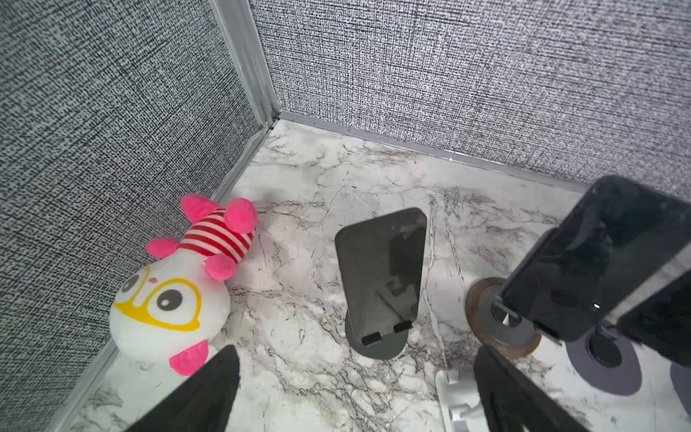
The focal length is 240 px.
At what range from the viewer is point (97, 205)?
0.30m

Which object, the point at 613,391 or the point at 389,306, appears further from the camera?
the point at 613,391

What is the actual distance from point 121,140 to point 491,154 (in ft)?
1.91

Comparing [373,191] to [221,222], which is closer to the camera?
[221,222]

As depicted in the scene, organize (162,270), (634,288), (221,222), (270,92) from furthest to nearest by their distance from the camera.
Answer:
1. (270,92)
2. (221,222)
3. (162,270)
4. (634,288)

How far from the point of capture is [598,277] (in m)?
0.21

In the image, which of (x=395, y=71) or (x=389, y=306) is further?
(x=395, y=71)

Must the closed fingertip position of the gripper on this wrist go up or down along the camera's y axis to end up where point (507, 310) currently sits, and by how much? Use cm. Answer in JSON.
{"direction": "down", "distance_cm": 3.8}

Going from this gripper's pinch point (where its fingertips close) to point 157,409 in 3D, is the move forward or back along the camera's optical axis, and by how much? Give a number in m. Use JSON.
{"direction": "back", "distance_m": 0.032}

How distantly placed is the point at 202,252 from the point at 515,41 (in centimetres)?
48.0

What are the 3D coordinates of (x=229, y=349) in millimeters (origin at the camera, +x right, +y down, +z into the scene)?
(-46, 44, 88)

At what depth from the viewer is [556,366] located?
29.3 centimetres

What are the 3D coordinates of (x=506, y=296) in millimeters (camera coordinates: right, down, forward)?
(162, 75, 261)

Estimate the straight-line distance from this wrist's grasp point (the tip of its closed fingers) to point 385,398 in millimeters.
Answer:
233

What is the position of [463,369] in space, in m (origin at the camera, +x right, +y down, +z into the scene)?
(0.120, 0.154, 0.269)

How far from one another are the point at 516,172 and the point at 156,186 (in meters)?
0.61

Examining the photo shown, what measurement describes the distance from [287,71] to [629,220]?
528mm

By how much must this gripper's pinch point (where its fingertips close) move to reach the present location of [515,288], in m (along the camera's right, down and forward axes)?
(0.168, 0.015, 0.160)

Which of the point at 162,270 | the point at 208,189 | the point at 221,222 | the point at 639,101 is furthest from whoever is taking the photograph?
the point at 208,189

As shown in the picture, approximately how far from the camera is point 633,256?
0.20m

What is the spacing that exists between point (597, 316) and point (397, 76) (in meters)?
0.40

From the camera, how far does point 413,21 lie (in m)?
0.35

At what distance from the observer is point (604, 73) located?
0.33 meters

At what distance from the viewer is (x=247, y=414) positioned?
271 mm

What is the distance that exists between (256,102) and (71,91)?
11.46 inches

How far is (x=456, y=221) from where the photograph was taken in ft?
1.27

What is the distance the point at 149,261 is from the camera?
385mm
